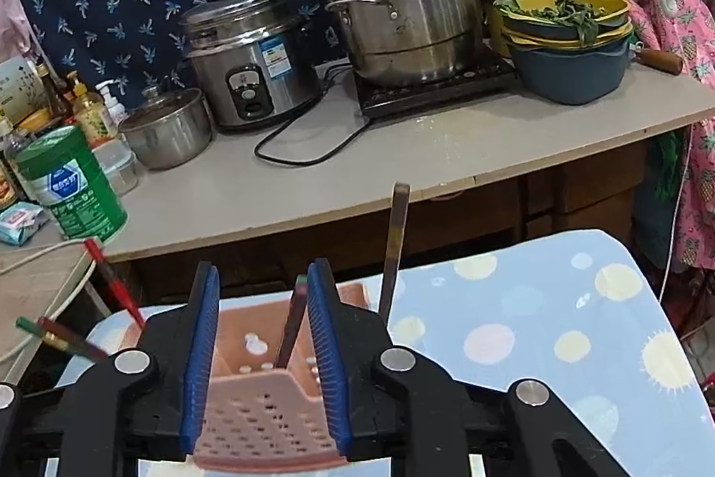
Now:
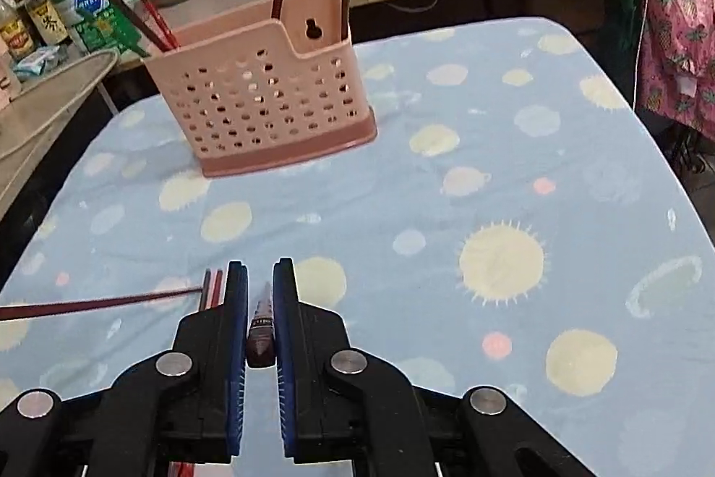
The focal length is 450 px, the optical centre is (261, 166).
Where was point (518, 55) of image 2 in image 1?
[573, 306]
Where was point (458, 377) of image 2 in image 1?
out of view
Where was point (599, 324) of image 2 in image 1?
out of view
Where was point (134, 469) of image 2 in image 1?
on the gripper
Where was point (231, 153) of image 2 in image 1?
[227, 458]
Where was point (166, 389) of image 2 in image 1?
on the gripper
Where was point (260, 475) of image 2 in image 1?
out of view
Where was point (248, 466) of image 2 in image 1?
out of view
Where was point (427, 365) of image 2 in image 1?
out of view
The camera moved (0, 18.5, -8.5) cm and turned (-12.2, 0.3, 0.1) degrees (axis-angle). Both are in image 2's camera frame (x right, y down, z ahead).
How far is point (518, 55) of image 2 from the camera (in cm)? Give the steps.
Match in image 1: (573, 306)
Lens distortion: too large to triangulate
Depth by eye ≈ 44.2 cm
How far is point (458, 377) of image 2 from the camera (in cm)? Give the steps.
Match in image 1: out of view, so can't triangulate
Depth by eye ≈ 22.7 cm
